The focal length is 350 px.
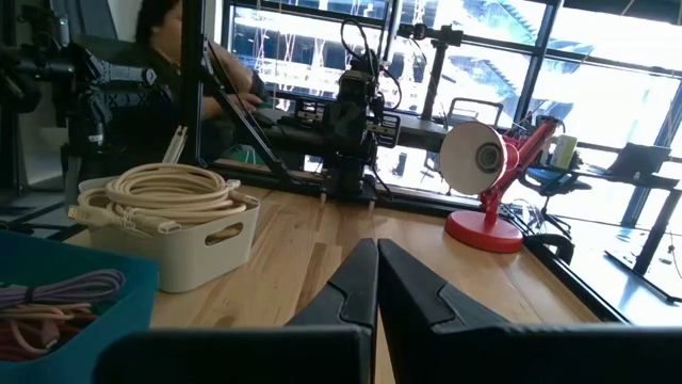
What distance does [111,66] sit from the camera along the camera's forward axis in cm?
71.7

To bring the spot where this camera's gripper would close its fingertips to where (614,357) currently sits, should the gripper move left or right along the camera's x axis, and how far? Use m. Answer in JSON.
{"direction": "right", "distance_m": 0.017}

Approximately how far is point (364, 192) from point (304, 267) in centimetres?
32.7

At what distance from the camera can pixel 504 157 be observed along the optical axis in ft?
1.90

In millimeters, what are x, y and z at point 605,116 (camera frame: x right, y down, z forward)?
(2675, -791, 3533)

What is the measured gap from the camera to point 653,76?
3434 millimetres

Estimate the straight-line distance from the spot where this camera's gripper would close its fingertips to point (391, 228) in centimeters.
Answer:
55.4

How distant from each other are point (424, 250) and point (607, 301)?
0.877ft

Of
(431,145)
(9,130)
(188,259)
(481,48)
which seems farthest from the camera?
(481,48)

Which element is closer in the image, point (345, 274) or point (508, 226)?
point (345, 274)

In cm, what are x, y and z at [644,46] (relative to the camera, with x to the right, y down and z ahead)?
(296.4, -146.6, 341.1)

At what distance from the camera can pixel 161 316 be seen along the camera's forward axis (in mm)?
342

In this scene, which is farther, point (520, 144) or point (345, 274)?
point (520, 144)

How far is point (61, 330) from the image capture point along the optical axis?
9.64 inches

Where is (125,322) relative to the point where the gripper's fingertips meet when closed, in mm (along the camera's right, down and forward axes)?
(-185, 83, 159)

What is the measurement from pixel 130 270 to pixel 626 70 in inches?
178.59

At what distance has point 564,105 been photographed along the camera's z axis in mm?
3540

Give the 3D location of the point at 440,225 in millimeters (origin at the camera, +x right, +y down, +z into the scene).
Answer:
(194, 67, 717)

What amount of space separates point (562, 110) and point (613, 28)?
2.971 feet

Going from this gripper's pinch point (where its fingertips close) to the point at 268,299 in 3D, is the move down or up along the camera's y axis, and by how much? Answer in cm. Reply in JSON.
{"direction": "down", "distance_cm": 10.4}

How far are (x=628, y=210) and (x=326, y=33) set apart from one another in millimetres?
3573

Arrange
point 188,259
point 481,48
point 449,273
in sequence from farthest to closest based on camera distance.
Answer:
point 481,48 > point 449,273 > point 188,259

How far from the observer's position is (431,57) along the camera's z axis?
143.7cm

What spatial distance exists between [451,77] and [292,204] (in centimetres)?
328.2

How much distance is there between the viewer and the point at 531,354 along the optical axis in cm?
3.6

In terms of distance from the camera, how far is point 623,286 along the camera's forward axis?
8.439ft

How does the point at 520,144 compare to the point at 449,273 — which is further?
the point at 520,144
